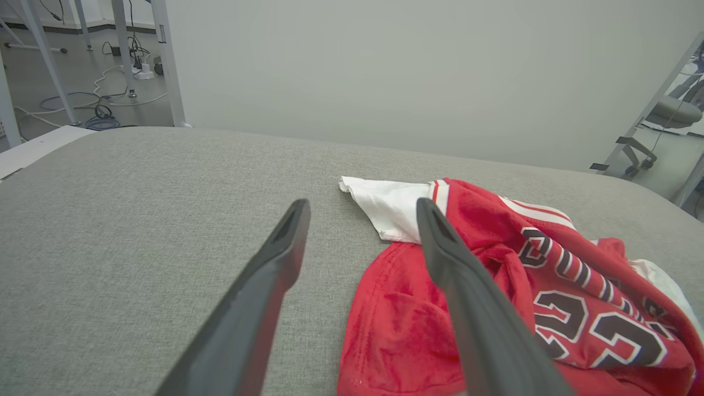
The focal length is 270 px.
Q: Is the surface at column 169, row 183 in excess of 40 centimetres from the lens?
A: no
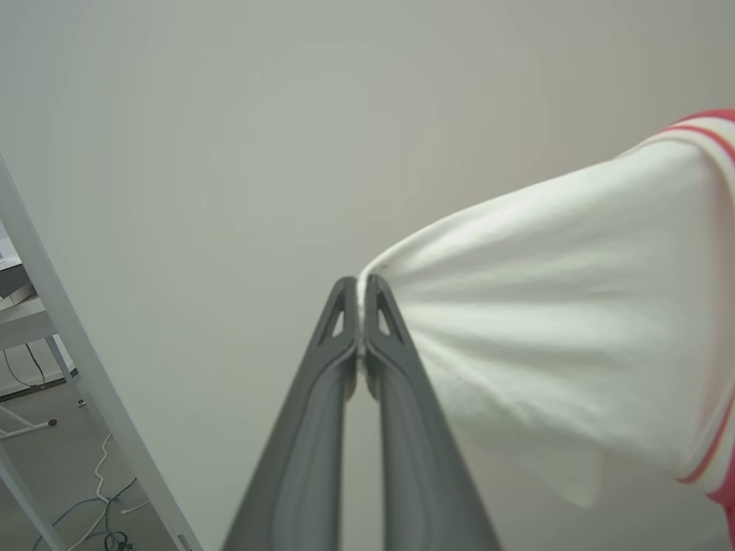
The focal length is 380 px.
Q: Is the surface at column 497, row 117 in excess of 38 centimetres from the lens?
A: no
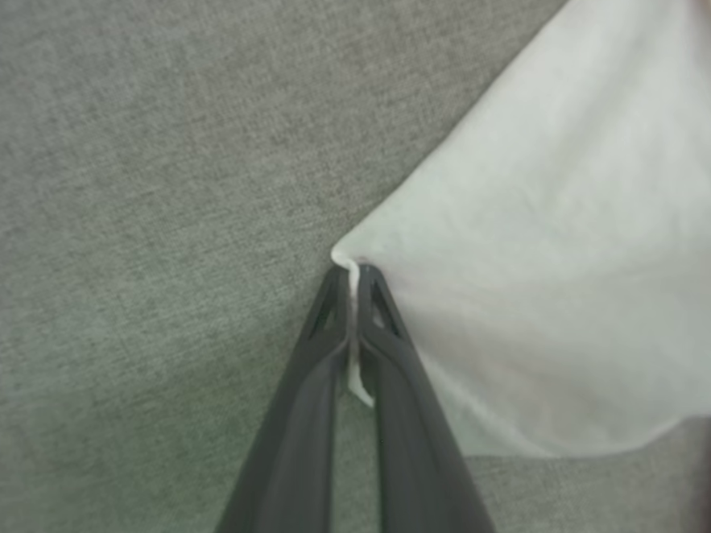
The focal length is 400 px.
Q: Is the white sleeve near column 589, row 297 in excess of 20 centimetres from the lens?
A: no
